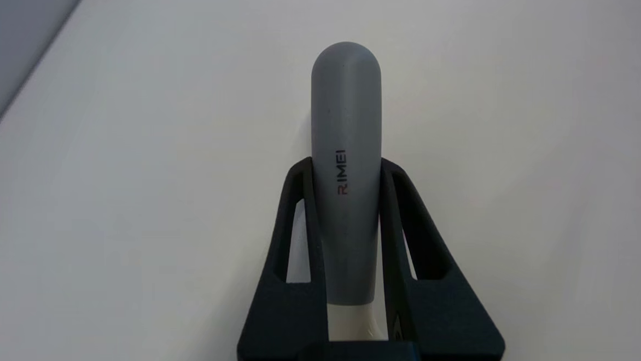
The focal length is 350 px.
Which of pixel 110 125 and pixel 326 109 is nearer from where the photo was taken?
pixel 326 109

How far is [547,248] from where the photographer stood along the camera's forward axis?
140 mm

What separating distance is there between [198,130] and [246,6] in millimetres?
61

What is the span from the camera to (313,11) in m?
0.16

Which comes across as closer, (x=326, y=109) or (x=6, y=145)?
(x=326, y=109)

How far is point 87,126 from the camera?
0.15 metres

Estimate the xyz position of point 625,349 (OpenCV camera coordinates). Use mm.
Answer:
(117, 65, 133)

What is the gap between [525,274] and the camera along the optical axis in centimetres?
13.8

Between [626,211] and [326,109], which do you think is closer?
[326,109]

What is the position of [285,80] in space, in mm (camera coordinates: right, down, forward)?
(-15, -43, 154)

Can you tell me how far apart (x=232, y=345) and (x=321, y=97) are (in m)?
0.10

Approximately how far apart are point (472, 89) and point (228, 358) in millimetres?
149

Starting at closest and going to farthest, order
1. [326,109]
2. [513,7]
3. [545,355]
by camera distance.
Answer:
[326,109] < [545,355] < [513,7]

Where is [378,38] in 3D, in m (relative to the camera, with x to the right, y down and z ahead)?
(0.026, -0.063, 0.156)

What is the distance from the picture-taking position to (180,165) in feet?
0.49

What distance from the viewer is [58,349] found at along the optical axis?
5.43 inches

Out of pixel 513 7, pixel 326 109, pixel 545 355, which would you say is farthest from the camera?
pixel 513 7

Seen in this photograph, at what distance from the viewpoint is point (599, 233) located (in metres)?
0.14

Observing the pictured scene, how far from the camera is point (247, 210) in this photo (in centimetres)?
14.5

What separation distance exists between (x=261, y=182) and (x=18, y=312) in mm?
111

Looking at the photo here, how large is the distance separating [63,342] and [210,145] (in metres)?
0.10

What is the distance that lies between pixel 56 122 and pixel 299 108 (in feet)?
0.35

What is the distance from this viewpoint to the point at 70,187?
0.15 meters
